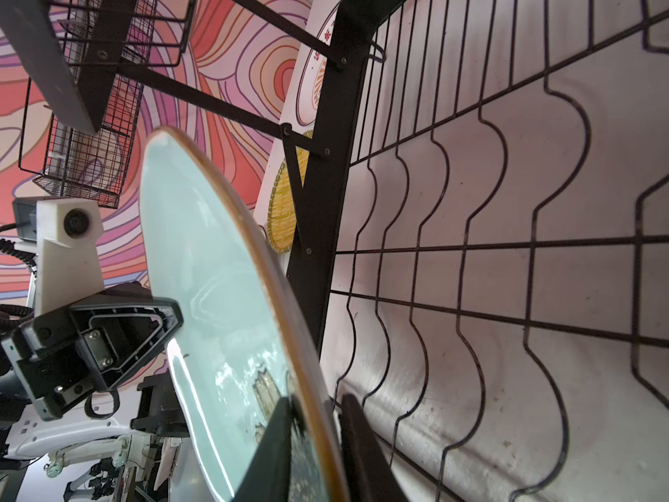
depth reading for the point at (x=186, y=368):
8in.
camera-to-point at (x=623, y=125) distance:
5in.
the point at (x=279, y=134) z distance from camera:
10in.
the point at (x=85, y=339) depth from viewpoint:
7in.
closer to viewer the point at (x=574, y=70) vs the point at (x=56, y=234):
The point at (x=574, y=70).
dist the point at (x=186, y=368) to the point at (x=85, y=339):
3in.
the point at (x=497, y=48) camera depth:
8in.
